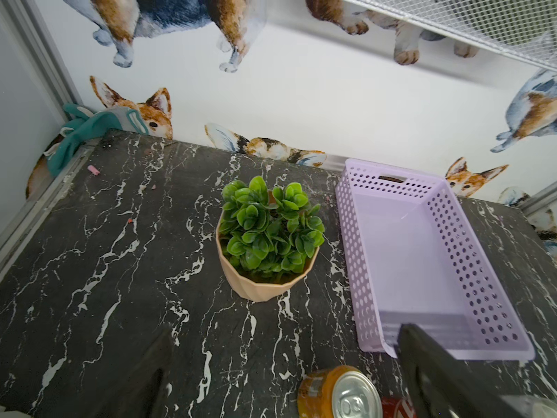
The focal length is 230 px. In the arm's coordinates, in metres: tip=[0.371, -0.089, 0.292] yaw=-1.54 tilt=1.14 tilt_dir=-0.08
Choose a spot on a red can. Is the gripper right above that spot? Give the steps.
Red can: at (395, 404)
Where the gripper would land: (238, 379)
Error right in the picture ≈ 0.023 m
Error up in the picture ≈ -0.020 m
Picture right, in the arm's axes = (cos(yaw), sin(yaw)) = (cos(-1.54), sin(-1.54)) = (0.031, -1.000)
Picture up, in the arm's axes = (-sin(yaw), cos(yaw)) = (1.000, 0.031)
Move = error right × picture right + error up × picture up = 0.023 × (0.031, -1.000) + (-0.020) × (1.000, 0.031) = (-0.019, -0.024) m
New position = tip + move = (0.371, -0.089) + (-0.019, -0.024) = (0.352, -0.113) m
Length of the move = √((-0.019)² + (-0.024)²) = 0.031 m
Lined up (within 0.02 m)? 0.031 ≥ 0.02, so no
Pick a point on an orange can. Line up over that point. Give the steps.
Orange can: at (337, 392)
Where the gripper would land: (238, 379)
Error right in the picture ≈ 0.093 m
Error up in the picture ≈ -0.015 m
Picture right, in the arm's axes = (cos(yaw), sin(yaw)) = (cos(-1.54), sin(-1.54)) = (0.031, -1.000)
Picture up, in the arm's axes = (-sin(yaw), cos(yaw)) = (1.000, 0.031)
Move = error right × picture right + error up × picture up = 0.093 × (0.031, -1.000) + (-0.015) × (1.000, 0.031) = (-0.012, -0.093) m
New position = tip + move = (0.371, -0.089) + (-0.012, -0.093) = (0.359, -0.182) m
Length of the move = √((-0.012)² + (-0.093)²) = 0.094 m
Lined up to begin with (within 0.02 m)? 0.094 ≥ 0.02, so no
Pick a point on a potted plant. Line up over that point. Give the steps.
Potted plant: at (269, 238)
Where the gripper would land: (238, 379)
Error right in the picture ≈ 0.010 m
Error up in the picture ≈ 0.119 m
Picture right, in the arm's axes = (cos(yaw), sin(yaw)) = (cos(-1.54), sin(-1.54)) = (0.031, -1.000)
Picture up, in the arm's axes = (-sin(yaw), cos(yaw)) = (1.000, 0.031)
Move = error right × picture right + error up × picture up = 0.010 × (0.031, -1.000) + 0.119 × (1.000, 0.031) = (0.119, -0.006) m
New position = tip + move = (0.371, -0.089) + (0.119, -0.006) = (0.490, -0.095) m
Length of the move = √(0.119² + (-0.006)²) = 0.119 m
Lined up to begin with (within 0.02 m)? 0.119 ≥ 0.02, so no
